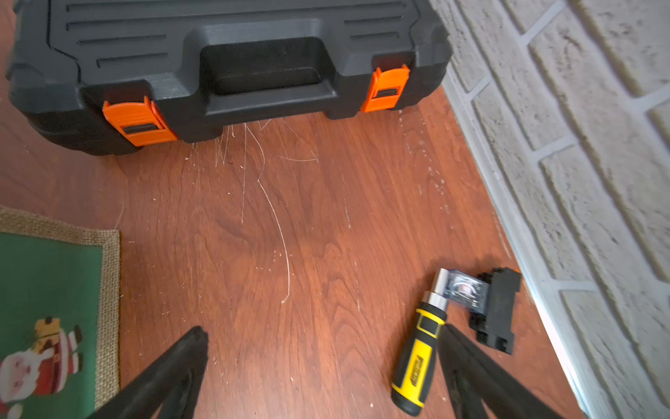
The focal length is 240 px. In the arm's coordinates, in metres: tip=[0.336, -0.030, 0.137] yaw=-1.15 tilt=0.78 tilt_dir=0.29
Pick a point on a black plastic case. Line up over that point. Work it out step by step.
Black plastic case: pixel (229, 61)
Where the gripper would land: (310, 311)
Error right in the picture ≈ -0.079 m
Error up in the picture ≈ 0.190 m
Picture right, in the arm's axes = (cos(yaw), sin(yaw)) = (cos(-1.15), sin(-1.15)) = (0.408, -0.913)
Picture up, in the arm's axes = (-sin(yaw), cos(yaw)) = (0.913, 0.408)
Move = error right × picture right + error up × picture up = -0.079 × (0.408, -0.913) + 0.190 × (0.913, 0.408) = (0.141, 0.150) m
Target = tip + move = (0.336, -0.030) + (0.141, 0.150) = (0.477, 0.120) m
Distance to move = √(0.141² + 0.150²) = 0.206 m
Lined up before moving (within 0.02 m)? 0.206 ≥ 0.02, so no
